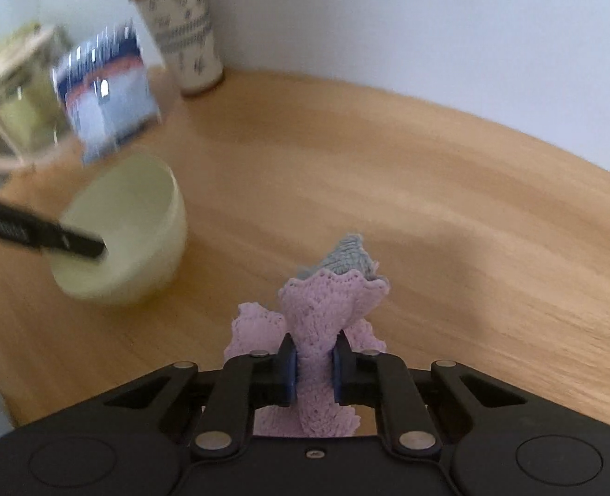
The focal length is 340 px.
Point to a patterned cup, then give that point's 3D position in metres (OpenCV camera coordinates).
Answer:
(180, 28), at (-0.149, -0.262, 0.335)

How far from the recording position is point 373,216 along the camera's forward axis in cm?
30.8

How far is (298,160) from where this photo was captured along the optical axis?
1.190ft

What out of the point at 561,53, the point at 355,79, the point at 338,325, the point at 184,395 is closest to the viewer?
the point at 184,395

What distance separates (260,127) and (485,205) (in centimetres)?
27.2

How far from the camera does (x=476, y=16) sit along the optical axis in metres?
0.24

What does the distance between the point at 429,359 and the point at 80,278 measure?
282 mm

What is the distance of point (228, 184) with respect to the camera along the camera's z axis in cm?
36.1

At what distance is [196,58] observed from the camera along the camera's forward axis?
0.38m

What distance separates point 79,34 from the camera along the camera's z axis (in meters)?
0.54

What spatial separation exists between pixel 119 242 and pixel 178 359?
0.12m

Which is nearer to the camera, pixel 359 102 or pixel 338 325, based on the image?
pixel 338 325

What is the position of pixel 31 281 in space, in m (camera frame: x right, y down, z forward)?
(-0.356, 0.040, 0.347)

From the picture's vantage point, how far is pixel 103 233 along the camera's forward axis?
27.3 cm

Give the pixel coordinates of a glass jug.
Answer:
[14,102]

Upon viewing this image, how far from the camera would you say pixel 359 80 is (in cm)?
37.9

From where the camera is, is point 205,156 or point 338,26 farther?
point 205,156

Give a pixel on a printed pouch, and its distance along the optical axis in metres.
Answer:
(106, 93), 0.371 metres

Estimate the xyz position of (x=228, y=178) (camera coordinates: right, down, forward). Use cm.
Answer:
(-8.3, -7.5, 36.7)

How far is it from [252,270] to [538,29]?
34.1 cm
